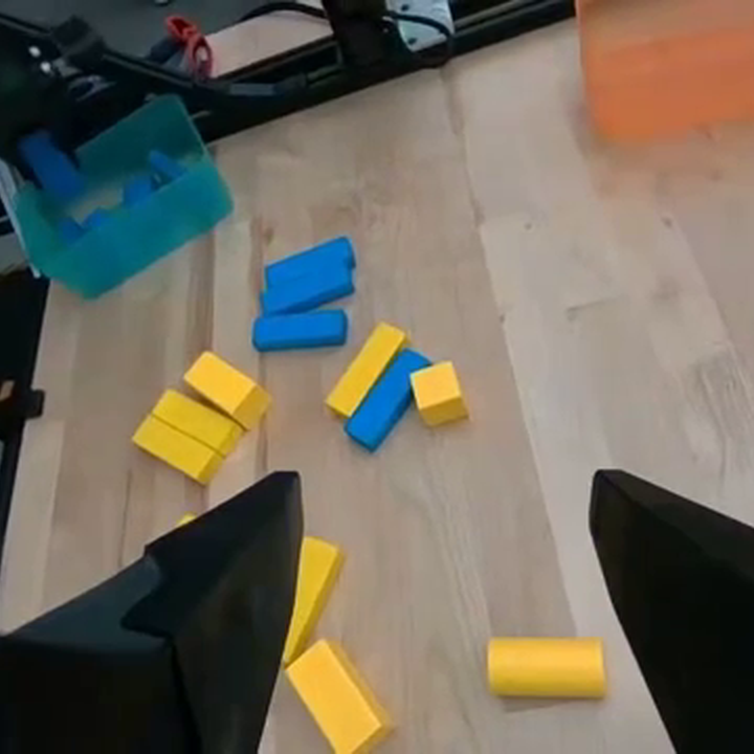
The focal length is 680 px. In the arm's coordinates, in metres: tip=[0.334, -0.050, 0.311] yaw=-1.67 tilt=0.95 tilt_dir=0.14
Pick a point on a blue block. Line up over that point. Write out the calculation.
Blue block: pixel (373, 419)
Going straight down, the gripper lands at: (589, 705)
Gap right in the picture ≈ -0.116 m
Gap up in the picture ≈ 0.180 m
Picture right, in the arm's axes = (cos(yaw), sin(yaw)) = (cos(-1.67), sin(-1.67)) = (-0.099, -0.995)
Picture up, in the arm's axes = (-sin(yaw), cos(yaw)) = (0.995, -0.099)
Move = gap right · picture right + gap up · picture up = -0.116 · (-0.099, -0.995) + 0.180 · (0.995, -0.099) = (0.191, 0.098) m
Target = tip + move = (0.334, -0.050) + (0.191, 0.098) = (0.525, 0.048) m
Distance to move = √(0.191² + 0.098²) = 0.215 m
Lined up before the move (within 0.02 m)? 0.215 ≥ 0.02, so no
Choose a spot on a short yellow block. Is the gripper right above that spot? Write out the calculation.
Short yellow block: pixel (220, 384)
Going straight down, the gripper lands at: (589, 705)
Gap right in the picture ≈ -0.233 m
Gap up in the picture ≈ 0.220 m
Picture right, in the arm's axes = (cos(yaw), sin(yaw)) = (cos(-1.67), sin(-1.67)) = (-0.099, -0.995)
Picture up, in the arm's axes = (-sin(yaw), cos(yaw)) = (0.995, -0.099)
Move = gap right · picture right + gap up · picture up = -0.233 · (-0.099, -0.995) + 0.220 · (0.995, -0.099) = (0.242, 0.210) m
Target = tip + move = (0.334, -0.050) + (0.242, 0.210) = (0.576, 0.160) m
Distance to move = √(0.242² + 0.210²) = 0.320 m
Lined up (within 0.02 m)? 0.320 ≥ 0.02, so no
